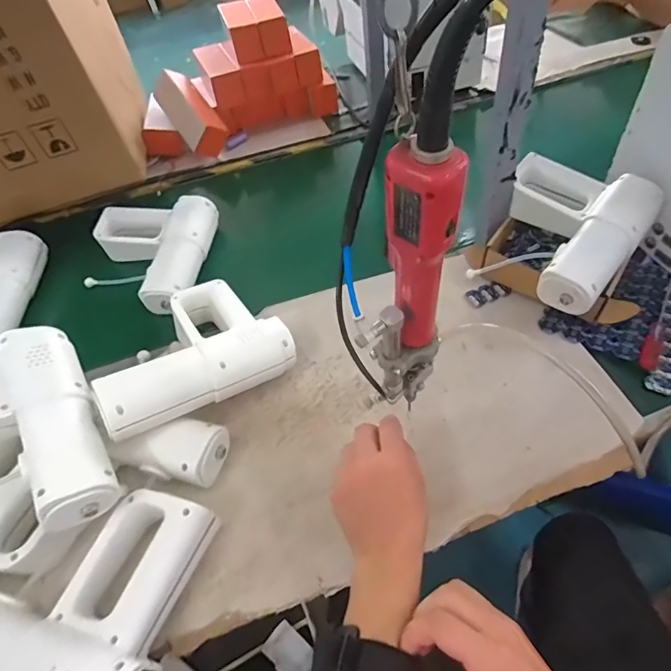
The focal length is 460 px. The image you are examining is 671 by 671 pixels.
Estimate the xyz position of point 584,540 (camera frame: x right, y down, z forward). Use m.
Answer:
(0.355, 0.291, 0.640)

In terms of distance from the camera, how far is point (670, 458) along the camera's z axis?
3.224ft

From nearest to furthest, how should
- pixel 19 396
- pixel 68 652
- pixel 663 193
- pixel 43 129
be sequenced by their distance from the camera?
pixel 68 652 → pixel 19 396 → pixel 663 193 → pixel 43 129

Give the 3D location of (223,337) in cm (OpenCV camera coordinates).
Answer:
(-12.6, 0.2, 52.7)

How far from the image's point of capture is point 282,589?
1.458 ft

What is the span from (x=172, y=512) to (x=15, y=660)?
0.482 feet

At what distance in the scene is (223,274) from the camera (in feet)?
2.675

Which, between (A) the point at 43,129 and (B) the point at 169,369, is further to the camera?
(A) the point at 43,129

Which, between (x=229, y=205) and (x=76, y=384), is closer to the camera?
(x=76, y=384)

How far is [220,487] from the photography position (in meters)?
0.513

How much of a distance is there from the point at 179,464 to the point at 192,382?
82 mm

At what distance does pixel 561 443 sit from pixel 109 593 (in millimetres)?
489

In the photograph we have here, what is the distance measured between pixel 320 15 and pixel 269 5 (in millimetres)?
363

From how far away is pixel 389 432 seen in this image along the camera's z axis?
41.4 cm

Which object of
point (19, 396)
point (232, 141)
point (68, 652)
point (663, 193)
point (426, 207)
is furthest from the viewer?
point (232, 141)

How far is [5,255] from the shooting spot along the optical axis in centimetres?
72.6

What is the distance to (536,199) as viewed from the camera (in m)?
0.573

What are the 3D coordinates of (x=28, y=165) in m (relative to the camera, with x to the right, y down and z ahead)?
(-0.482, -0.270, 0.743)

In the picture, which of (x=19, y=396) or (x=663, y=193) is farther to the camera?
(x=663, y=193)

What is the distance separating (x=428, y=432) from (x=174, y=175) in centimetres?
71.2

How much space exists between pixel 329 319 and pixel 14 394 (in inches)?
13.79

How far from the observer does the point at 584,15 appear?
1092 millimetres

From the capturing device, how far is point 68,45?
670mm
